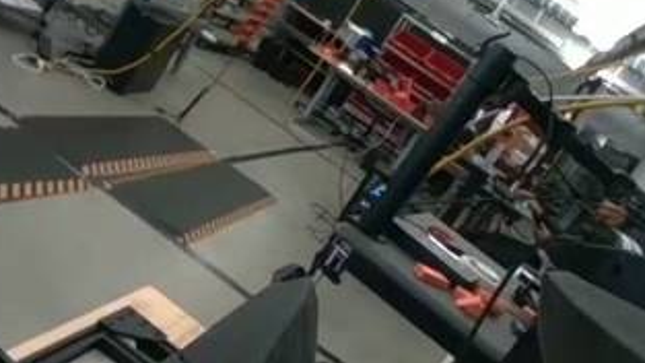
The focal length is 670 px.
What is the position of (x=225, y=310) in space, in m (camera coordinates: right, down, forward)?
(-0.389, 0.525, 2.756)

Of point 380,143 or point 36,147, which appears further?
point 380,143

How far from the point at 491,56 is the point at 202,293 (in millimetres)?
1956

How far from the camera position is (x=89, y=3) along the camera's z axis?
4.637 m

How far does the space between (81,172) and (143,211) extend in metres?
0.321

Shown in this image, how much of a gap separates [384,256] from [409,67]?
180.51 inches

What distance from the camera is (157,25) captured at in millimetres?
4374

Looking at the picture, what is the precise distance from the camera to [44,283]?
88.58 inches

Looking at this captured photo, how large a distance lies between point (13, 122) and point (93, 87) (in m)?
1.063

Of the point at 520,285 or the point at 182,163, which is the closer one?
the point at 520,285

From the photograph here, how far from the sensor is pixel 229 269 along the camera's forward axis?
10.181 feet

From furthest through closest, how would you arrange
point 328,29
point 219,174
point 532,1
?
1. point 328,29
2. point 532,1
3. point 219,174

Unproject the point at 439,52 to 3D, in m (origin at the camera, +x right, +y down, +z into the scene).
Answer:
(0.967, -1.054, 5.412)

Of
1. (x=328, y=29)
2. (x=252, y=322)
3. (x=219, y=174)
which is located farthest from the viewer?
(x=328, y=29)

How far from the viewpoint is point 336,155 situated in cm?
603.1

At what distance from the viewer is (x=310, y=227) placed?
4161 mm

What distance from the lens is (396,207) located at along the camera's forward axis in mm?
1171

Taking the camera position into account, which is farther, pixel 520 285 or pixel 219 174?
pixel 219 174

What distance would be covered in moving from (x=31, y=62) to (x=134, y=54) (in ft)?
2.270

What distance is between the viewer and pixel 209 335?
8.0 cm

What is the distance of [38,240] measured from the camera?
2442 millimetres

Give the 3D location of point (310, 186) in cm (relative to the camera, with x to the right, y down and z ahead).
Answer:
(-8.1, 3.7, 489.0)

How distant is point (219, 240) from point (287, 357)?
3.266 m
